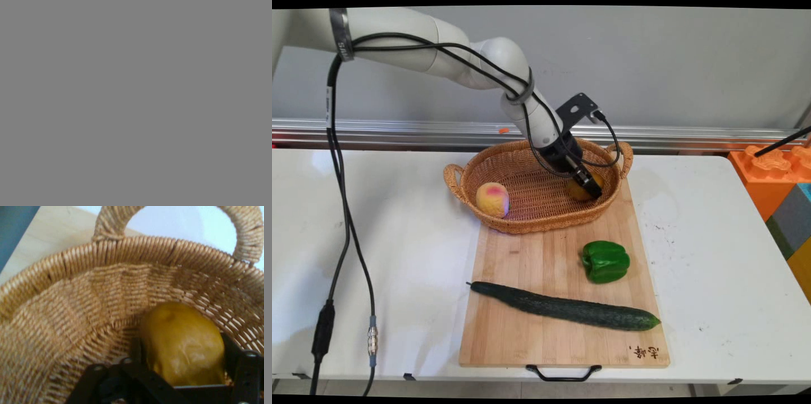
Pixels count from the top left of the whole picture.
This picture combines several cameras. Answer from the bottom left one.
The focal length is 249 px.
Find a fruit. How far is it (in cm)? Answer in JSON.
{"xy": [181, 342], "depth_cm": 14.8}
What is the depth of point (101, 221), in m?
0.16
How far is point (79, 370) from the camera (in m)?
0.20
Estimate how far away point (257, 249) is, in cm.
16.6
